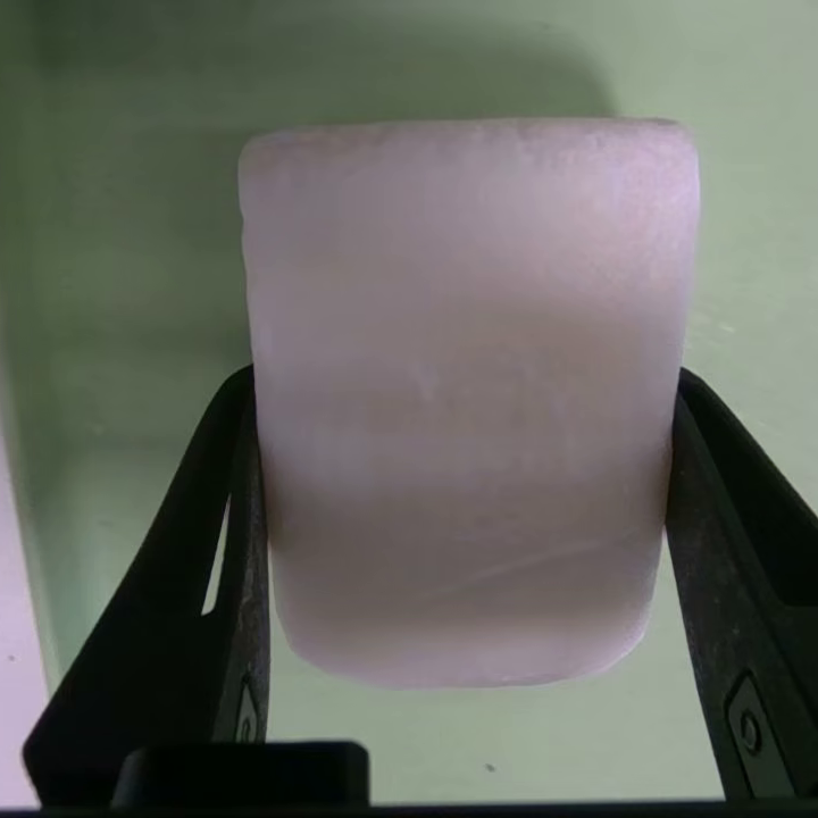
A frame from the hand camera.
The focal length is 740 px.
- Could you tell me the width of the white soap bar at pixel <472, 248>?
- ~5.9 centimeters
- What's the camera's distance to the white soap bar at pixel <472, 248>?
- ~9.6 centimeters
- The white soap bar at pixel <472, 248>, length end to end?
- ~8.4 centimeters
